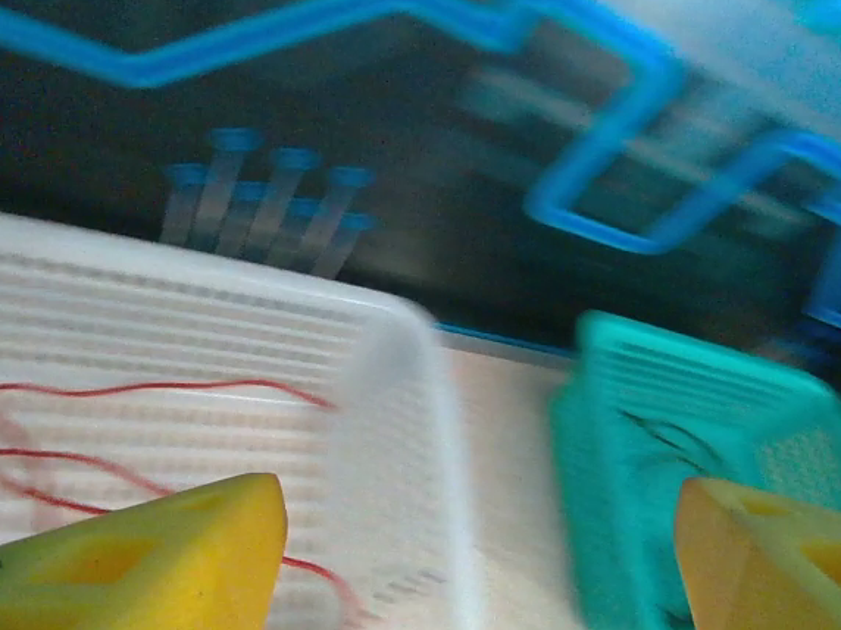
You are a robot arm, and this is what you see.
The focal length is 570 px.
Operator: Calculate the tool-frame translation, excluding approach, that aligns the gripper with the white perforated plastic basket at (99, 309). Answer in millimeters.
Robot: 208 mm to the left / 74 mm down.
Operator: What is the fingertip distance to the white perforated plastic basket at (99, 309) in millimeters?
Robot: 300 mm.
